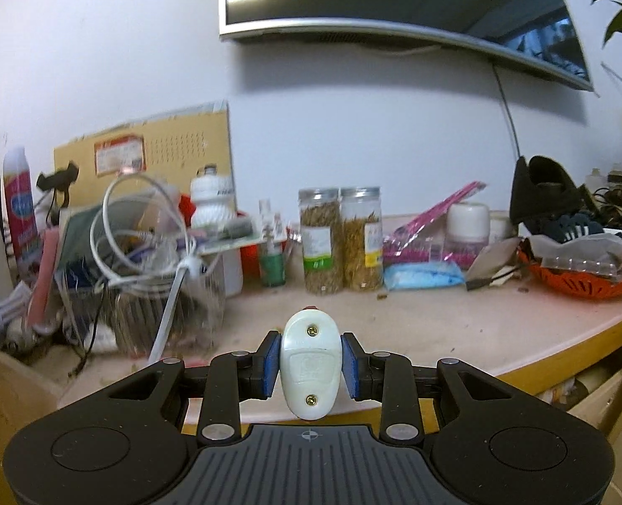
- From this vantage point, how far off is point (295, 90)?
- 49.9 centimetres
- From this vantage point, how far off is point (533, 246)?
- 31.3 centimetres
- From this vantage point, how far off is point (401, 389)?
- 7.6 centimetres
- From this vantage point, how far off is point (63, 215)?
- 23.5 centimetres
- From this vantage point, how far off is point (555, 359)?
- 21.8 centimetres
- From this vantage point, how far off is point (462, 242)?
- 45.3 centimetres
